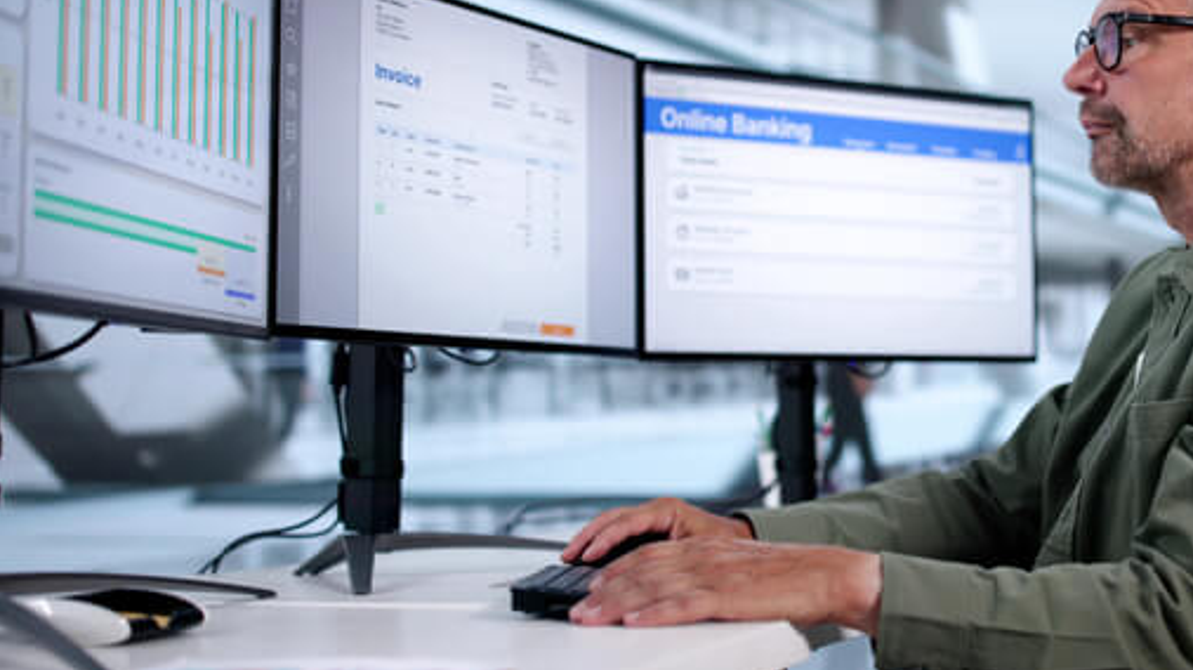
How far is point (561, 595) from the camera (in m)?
1.199
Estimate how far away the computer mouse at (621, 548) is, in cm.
144.2
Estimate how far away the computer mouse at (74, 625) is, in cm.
103.6
